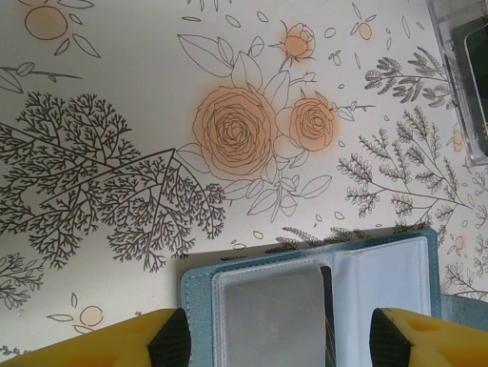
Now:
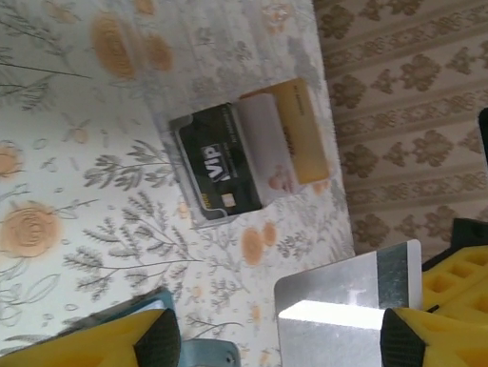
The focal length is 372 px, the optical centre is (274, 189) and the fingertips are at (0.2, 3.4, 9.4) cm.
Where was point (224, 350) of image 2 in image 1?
out of view
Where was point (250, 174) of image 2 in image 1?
out of view
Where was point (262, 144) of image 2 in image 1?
out of view
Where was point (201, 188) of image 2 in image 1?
[485, 114]
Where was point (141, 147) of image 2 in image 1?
[422, 56]
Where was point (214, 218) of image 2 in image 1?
out of view
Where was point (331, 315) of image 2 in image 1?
out of view
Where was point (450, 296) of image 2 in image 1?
out of view
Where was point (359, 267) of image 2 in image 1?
out of view
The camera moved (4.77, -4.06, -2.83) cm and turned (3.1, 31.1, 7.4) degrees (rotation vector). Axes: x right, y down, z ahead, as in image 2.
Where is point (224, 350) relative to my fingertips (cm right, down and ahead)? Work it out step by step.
Match in image 1: out of view, so can't triangulate
Depth: about 25.9 cm
Right of the camera = (x - centre x) * depth / focal length = (224 - 274) * 25.9 / 372 = -3.5 cm
Down from the camera = (y - centre y) * depth / focal length = (350 - 189) * 25.9 / 372 = 11.2 cm
From the fingertips = (right, down, depth) - fingertips = (-3.5, 11.2, 25.9) - (0.2, 3.4, 9.4) = (-3.7, 7.8, 16.5) cm
Would the fingertips close on that exact spot? no
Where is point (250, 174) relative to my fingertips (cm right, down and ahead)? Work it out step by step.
Match in image 1: out of view, so can't triangulate
Depth: about 29.8 cm
Right of the camera = (x - centre x) * depth / focal length = (250 - 274) * 29.8 / 372 = -1.9 cm
Down from the camera = (y - centre y) * depth / focal length = (174 - 189) * 29.8 / 372 = -1.2 cm
From the fingertips = (right, down, depth) - fingertips = (-1.9, -1.2, 29.8) - (0.2, 3.4, 9.4) = (-2.1, -4.6, 20.4) cm
Would the fingertips close on that exact spot? no
